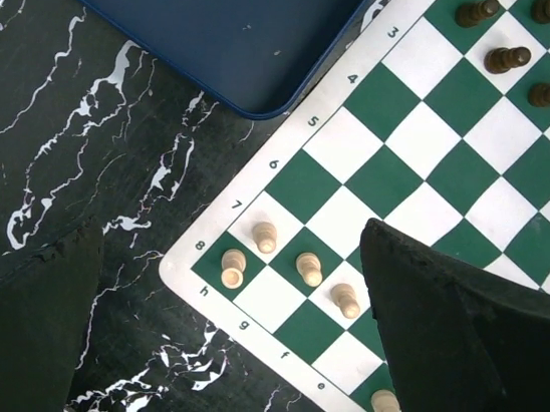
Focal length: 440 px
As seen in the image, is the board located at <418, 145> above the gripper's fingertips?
Yes.

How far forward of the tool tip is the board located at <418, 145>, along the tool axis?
About 112 mm.

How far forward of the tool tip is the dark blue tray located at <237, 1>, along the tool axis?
About 171 mm.

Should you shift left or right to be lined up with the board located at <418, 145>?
Right, I think.

